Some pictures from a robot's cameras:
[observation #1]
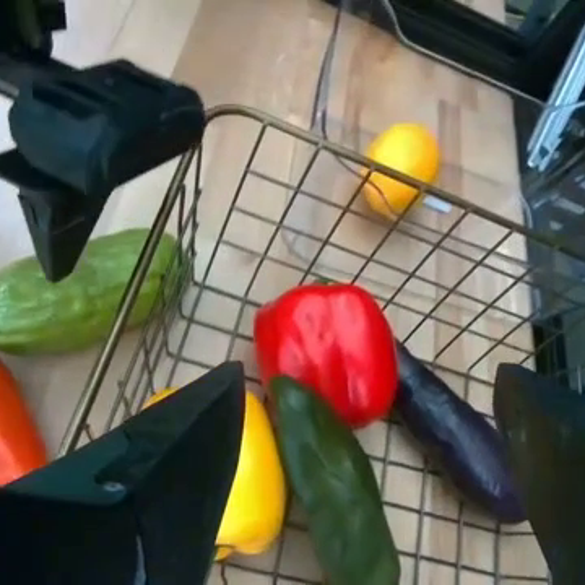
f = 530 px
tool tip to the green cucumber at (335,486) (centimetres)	14.0
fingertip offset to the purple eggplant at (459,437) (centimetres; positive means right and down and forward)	[+7.3, +13.6, +17.7]
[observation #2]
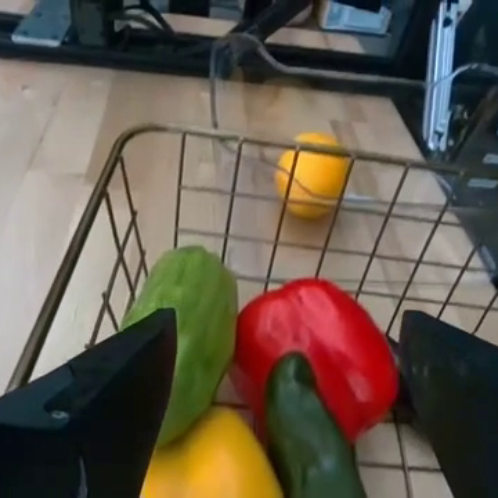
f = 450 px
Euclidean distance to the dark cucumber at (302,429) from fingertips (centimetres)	7.5
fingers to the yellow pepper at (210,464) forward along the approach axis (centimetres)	2.4
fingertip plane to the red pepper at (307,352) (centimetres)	7.6
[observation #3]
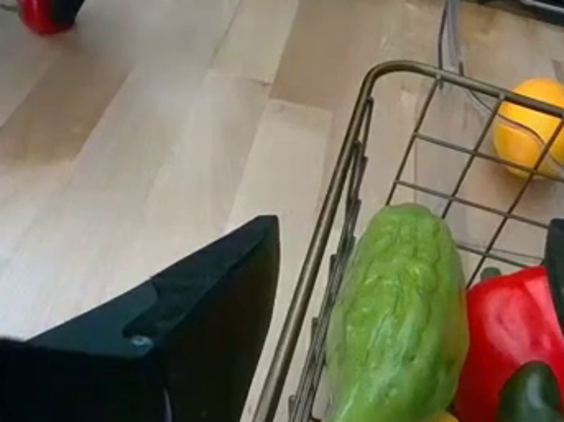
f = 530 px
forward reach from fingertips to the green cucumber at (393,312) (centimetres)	4.8
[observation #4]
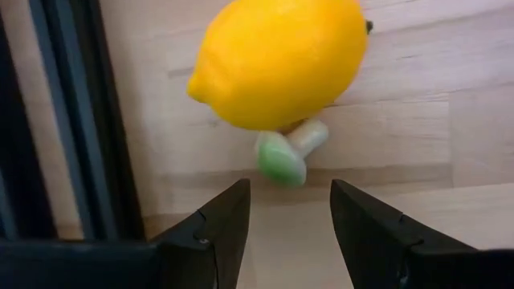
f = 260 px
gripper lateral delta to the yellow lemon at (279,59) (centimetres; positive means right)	-0.4
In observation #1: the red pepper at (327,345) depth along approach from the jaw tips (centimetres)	14.7
